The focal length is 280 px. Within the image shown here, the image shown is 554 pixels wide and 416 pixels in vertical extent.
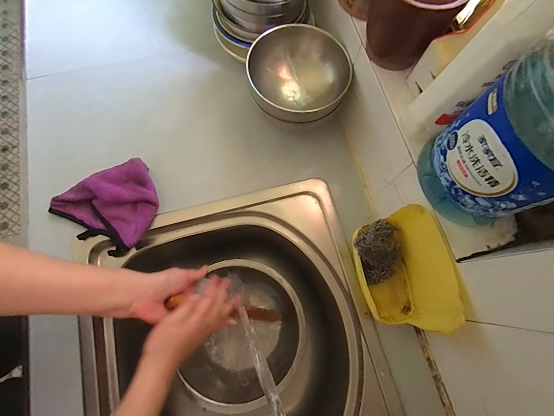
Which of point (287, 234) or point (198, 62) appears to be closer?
point (287, 234)

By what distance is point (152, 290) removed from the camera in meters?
0.397

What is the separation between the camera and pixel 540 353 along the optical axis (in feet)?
1.747

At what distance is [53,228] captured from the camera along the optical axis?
48.4 centimetres

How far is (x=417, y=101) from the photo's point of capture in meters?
0.330

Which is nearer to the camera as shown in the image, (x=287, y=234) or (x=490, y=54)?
(x=490, y=54)

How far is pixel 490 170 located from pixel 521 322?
54.3 centimetres

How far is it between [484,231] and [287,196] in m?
0.287

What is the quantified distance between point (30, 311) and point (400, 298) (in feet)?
1.651

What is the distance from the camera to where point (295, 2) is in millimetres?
477

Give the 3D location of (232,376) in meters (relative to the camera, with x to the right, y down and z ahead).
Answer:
(-0.089, 0.336, 0.555)

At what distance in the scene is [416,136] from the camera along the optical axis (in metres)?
0.354

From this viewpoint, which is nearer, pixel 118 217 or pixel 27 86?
pixel 118 217

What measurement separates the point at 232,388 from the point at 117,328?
0.803ft

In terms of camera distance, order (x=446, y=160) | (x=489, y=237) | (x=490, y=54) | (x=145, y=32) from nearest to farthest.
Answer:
(x=490, y=54)
(x=446, y=160)
(x=489, y=237)
(x=145, y=32)

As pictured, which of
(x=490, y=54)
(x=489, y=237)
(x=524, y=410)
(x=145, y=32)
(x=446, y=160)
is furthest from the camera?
(x=145, y=32)

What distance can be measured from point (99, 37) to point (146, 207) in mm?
429

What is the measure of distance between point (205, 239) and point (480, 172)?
507 mm

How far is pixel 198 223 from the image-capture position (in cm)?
49.4

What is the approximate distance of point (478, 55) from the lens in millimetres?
252

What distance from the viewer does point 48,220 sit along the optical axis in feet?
1.576

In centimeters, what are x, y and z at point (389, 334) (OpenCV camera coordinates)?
(17.3, 19.4, 42.7)

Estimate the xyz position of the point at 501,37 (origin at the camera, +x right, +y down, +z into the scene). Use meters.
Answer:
(0.189, -0.143, 0.234)
